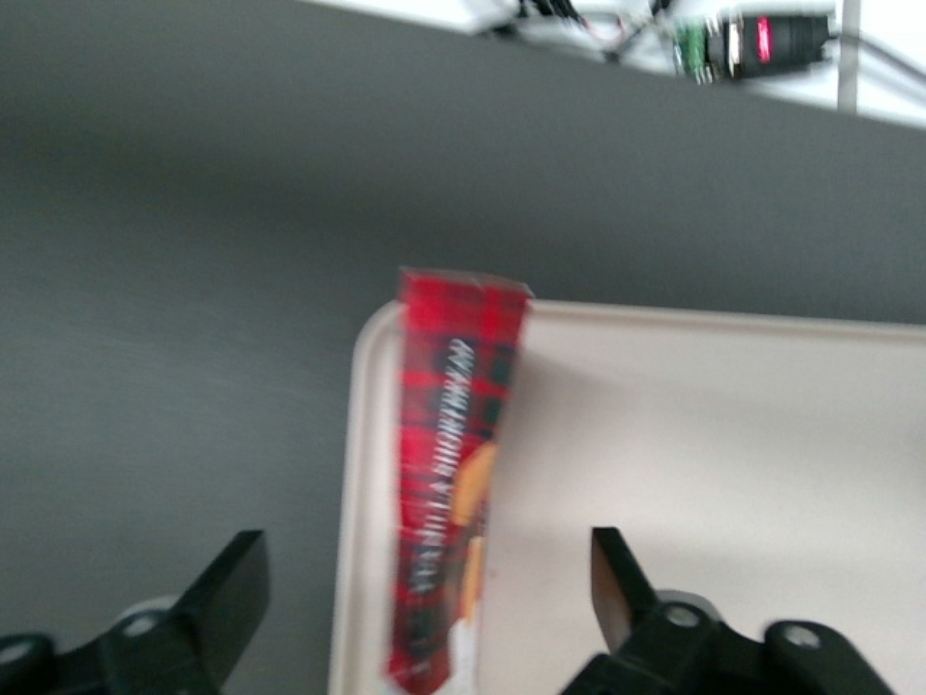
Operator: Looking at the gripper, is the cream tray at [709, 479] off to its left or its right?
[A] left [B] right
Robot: B
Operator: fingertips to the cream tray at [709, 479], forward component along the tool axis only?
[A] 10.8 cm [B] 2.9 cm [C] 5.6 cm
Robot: A
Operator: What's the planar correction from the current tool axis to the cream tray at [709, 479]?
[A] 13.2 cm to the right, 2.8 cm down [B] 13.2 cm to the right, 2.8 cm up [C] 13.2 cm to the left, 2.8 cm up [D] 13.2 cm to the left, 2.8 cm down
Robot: A
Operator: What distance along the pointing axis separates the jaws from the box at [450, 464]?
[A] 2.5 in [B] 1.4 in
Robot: B
